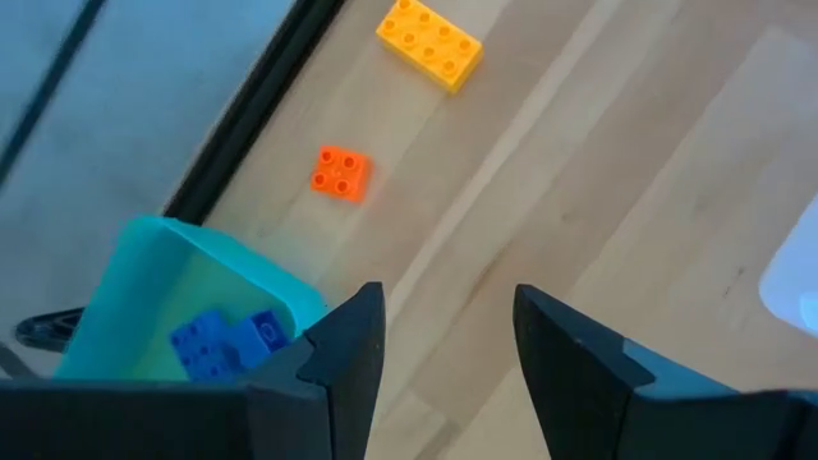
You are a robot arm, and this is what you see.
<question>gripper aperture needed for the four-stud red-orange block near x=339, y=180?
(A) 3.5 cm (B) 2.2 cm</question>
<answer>(A)</answer>
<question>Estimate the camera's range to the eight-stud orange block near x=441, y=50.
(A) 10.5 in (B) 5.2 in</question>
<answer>(A)</answer>
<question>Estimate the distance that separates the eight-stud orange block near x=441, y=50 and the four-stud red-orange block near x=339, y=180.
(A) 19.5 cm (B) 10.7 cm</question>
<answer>(B)</answer>
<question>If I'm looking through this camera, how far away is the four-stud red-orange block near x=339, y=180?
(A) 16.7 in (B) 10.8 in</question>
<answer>(B)</answer>
